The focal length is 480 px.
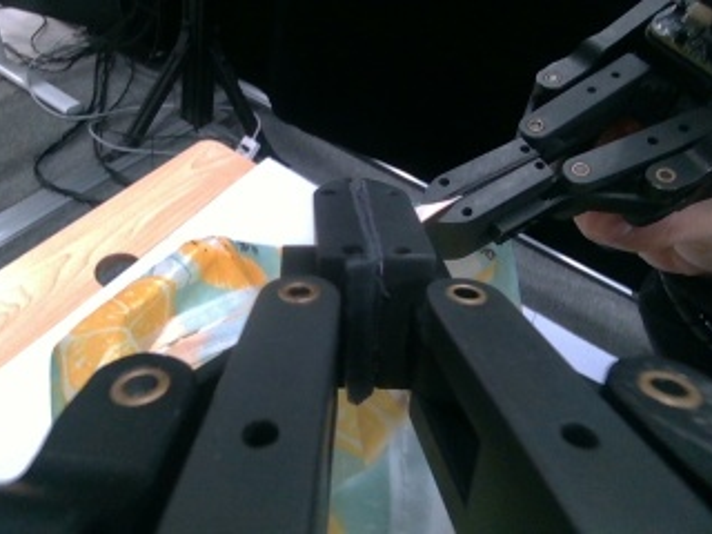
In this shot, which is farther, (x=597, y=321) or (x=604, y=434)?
(x=597, y=321)

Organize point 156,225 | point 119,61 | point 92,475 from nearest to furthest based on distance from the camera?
1. point 92,475
2. point 156,225
3. point 119,61

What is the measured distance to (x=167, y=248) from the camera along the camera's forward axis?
0.500 meters

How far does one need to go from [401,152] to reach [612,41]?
4.448 feet

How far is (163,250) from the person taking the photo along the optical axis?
1.631 feet

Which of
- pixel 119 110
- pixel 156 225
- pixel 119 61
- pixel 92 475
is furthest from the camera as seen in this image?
pixel 119 61

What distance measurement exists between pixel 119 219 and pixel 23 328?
161 mm

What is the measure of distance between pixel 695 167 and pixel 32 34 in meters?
2.133

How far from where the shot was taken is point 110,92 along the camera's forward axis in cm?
155.4

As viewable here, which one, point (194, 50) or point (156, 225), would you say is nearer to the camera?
point (156, 225)

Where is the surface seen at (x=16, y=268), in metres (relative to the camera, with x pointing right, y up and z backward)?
(-0.337, -0.001, -0.451)

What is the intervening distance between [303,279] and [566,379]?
0.046 m

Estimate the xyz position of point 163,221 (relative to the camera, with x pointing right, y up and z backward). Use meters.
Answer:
(-0.224, 0.053, -0.544)

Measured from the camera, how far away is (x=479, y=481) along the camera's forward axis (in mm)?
65

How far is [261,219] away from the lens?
0.562 meters

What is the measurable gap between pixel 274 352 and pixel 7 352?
447 mm

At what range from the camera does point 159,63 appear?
1690mm

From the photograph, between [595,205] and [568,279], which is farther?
[568,279]

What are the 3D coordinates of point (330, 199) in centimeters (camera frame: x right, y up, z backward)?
(-0.7, 1.7, -12.3)

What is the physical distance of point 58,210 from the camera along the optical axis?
123.3cm

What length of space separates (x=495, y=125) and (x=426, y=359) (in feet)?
4.438

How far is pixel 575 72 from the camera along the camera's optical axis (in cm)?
18.3

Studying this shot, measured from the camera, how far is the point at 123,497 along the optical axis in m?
0.046
